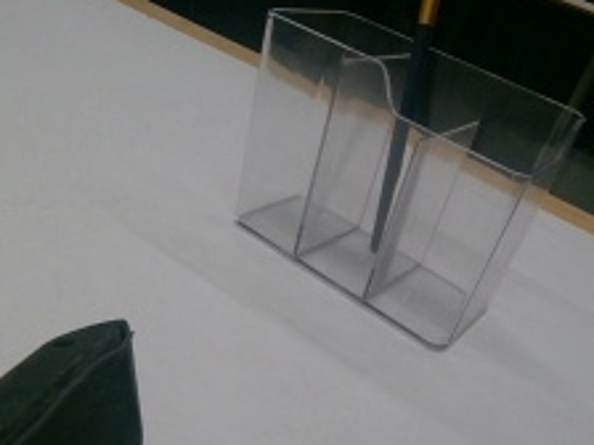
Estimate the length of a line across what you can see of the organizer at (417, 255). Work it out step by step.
Real size ≈ 11.6 cm
Edges: (322, 276), (434, 51)
Apparent size = sqrt((434 - 322)^2 + (276 - 51)^2) = 251 px
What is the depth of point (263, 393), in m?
0.208
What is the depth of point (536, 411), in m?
0.241
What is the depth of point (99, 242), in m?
0.252
